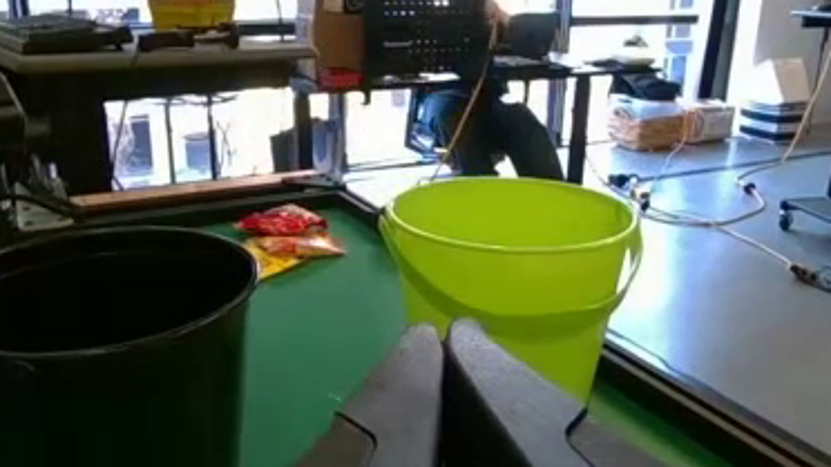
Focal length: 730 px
Question: how far forward must the claw go to be level with the black bucket located at 83,329
Answer: 25.6 cm

Question: In which direction and by how much should the end effector translate sideways to align with the black bucket located at 83,329?
Answer: Left by 17.1 cm

Question: Are my fingertips within 92 cm of the green bucket located at 461,220?
Answer: Yes

